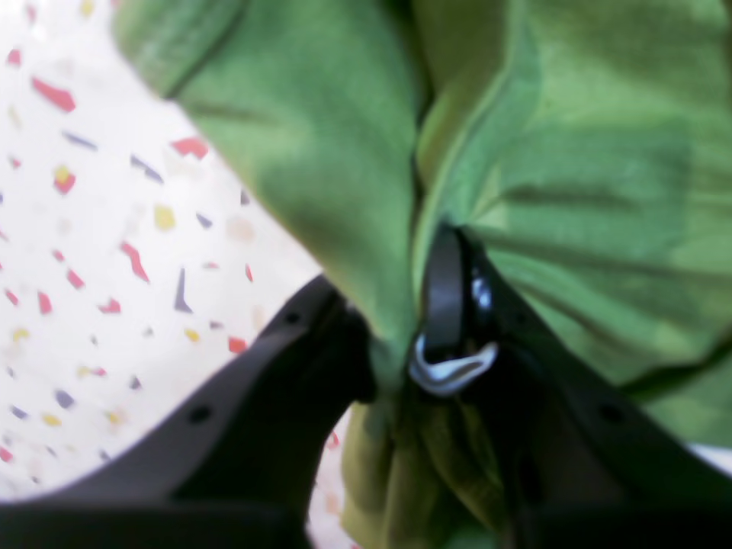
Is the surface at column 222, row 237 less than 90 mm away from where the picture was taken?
No
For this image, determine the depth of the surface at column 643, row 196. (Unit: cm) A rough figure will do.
13 cm
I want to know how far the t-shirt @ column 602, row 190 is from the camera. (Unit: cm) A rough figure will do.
13 cm
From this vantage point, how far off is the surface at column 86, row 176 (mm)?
192 mm
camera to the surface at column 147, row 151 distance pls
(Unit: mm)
181 mm
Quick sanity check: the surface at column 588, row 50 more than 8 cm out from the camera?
Yes
